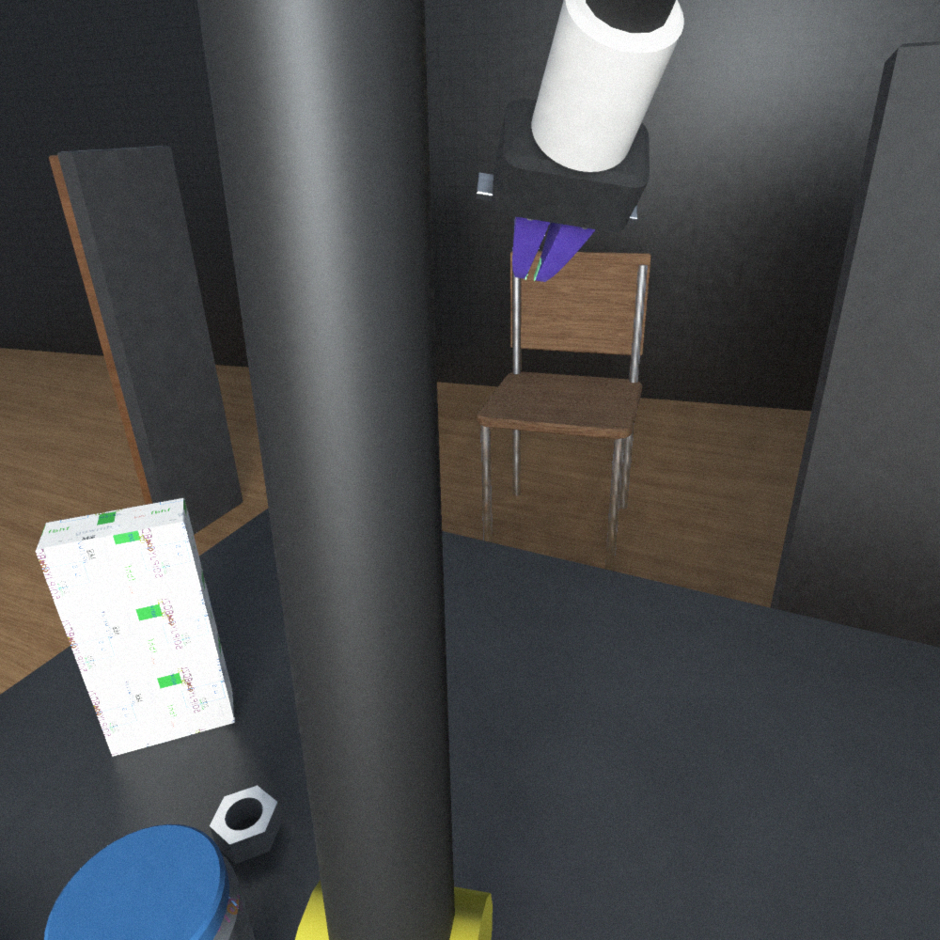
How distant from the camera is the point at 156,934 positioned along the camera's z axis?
305 millimetres

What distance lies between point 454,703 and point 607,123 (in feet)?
1.446

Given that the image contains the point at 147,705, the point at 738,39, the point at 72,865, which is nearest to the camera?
the point at 72,865

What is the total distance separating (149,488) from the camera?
2.171 meters

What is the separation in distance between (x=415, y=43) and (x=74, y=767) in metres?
0.584

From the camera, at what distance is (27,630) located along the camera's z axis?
6.207 ft

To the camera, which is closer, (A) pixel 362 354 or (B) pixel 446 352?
(A) pixel 362 354

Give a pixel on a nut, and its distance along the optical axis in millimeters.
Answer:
(239,812), 478 millimeters

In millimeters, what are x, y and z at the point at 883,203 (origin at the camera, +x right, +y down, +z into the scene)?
(571, -368, 952)

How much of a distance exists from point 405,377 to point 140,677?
474mm

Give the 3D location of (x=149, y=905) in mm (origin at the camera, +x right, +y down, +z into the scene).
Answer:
(-147, 200, 316)

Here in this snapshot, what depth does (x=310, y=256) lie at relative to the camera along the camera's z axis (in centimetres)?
12.4

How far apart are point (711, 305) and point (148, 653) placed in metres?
2.965

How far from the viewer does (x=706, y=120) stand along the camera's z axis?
107.55 inches

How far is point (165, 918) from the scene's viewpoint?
1.020 feet

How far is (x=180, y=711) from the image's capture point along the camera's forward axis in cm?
53.8

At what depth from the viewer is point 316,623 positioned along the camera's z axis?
156 mm

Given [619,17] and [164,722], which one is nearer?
[619,17]
